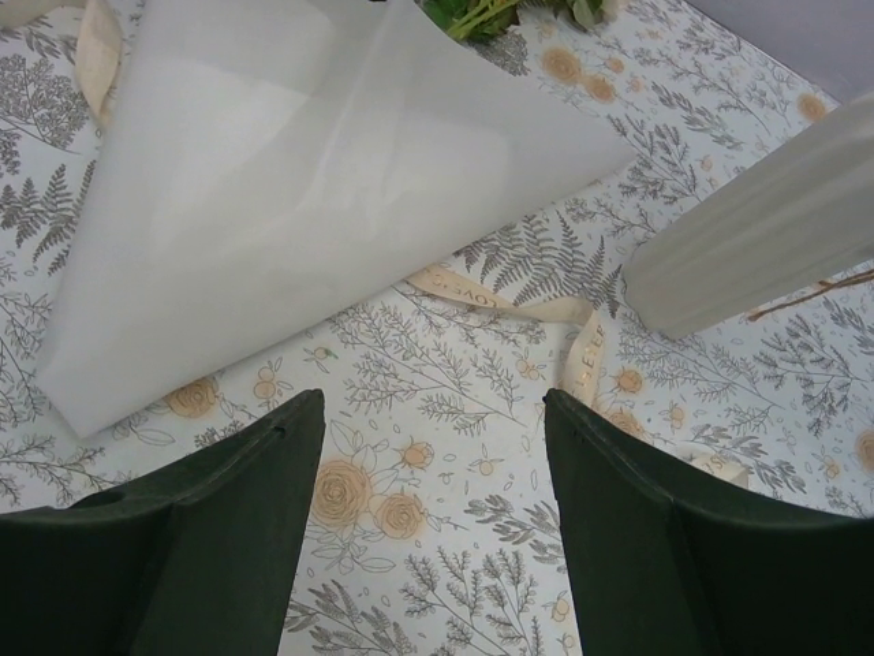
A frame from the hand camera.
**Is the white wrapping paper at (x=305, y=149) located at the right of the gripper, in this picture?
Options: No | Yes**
No

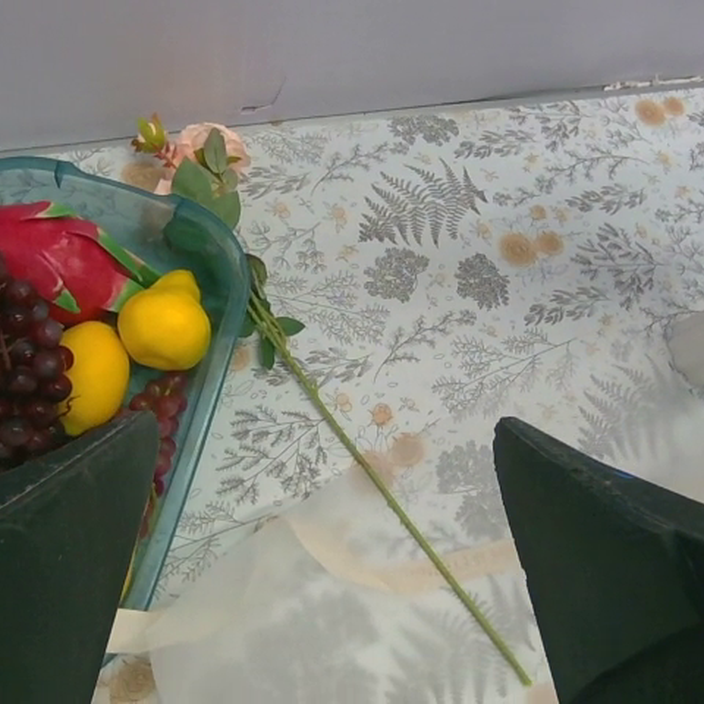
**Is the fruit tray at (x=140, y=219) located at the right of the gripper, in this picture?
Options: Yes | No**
No

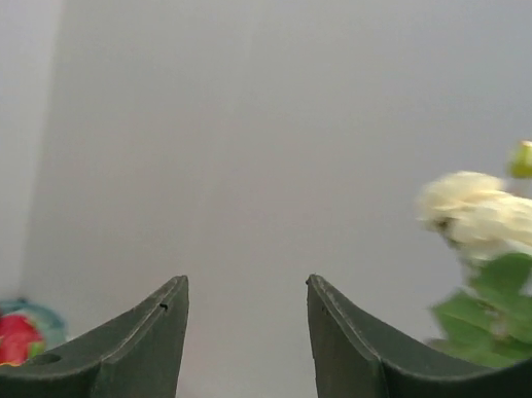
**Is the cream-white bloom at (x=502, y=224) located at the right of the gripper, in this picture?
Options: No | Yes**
Yes

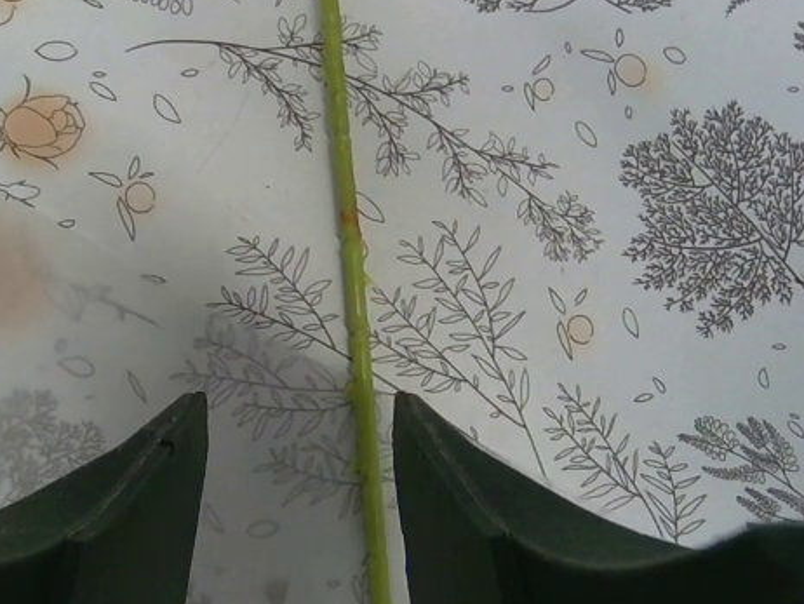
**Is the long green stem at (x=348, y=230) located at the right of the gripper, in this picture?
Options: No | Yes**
Yes

